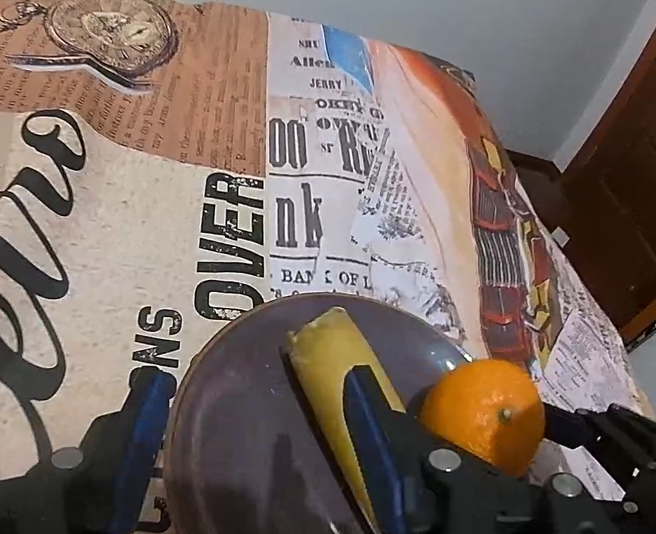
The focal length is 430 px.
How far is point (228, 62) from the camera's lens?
361 millimetres

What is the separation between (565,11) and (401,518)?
1845 millimetres

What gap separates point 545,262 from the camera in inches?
14.43

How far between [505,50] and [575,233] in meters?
0.901

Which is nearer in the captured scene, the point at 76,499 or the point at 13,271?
the point at 76,499

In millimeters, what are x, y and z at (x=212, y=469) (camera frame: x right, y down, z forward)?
(-44, 81, 154)

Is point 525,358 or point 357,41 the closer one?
point 525,358

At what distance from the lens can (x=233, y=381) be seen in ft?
0.606

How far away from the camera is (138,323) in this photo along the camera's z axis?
0.201 m

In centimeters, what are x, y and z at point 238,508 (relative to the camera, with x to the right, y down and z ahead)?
(-3.3, 9.7, 15.1)

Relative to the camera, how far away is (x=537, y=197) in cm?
183.7

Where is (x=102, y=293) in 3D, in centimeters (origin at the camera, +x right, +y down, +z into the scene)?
(-11.6, 1.4, 20.2)

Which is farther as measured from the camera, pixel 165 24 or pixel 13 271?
pixel 165 24

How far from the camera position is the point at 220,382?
0.180m

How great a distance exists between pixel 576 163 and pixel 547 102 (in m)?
0.399

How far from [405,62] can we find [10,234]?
1.409ft

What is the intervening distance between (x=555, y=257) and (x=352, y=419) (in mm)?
367

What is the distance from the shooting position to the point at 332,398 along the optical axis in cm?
18.7

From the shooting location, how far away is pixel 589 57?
4.919 ft

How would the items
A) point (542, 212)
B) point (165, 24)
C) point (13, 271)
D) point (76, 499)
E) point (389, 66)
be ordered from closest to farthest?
point (76, 499)
point (13, 271)
point (165, 24)
point (389, 66)
point (542, 212)

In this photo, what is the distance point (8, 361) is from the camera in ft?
0.504

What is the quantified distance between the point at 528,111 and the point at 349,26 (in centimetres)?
97.5

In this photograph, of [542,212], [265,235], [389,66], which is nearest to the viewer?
[265,235]
